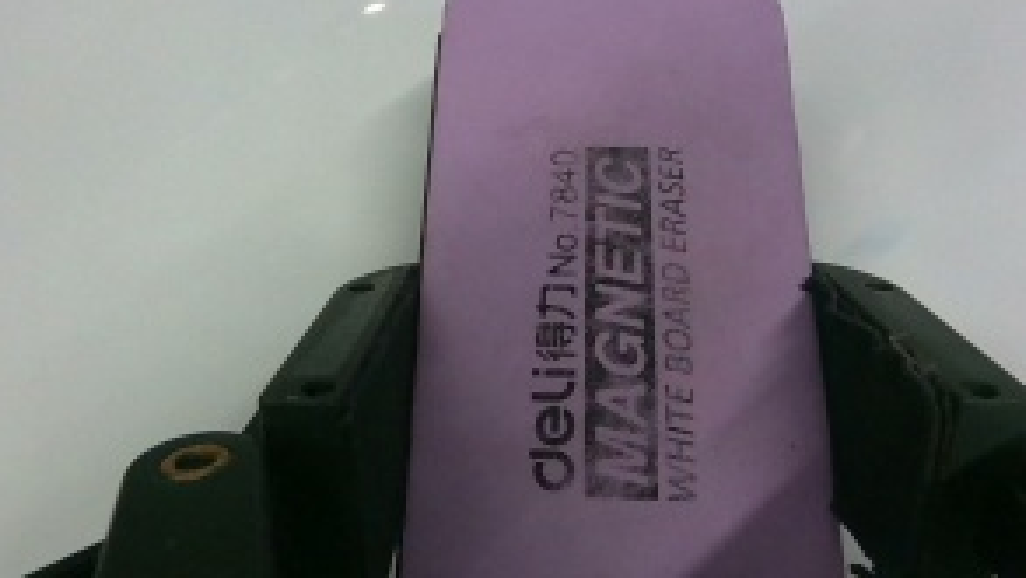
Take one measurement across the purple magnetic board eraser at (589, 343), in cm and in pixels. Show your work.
True span ≈ 4.5 cm
Edge pixels: (421, 343), (814, 343)
Span in the image = 814 - 421 = 393 px
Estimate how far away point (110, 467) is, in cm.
12.5
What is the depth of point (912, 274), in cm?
12.6
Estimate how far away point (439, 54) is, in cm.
10.1
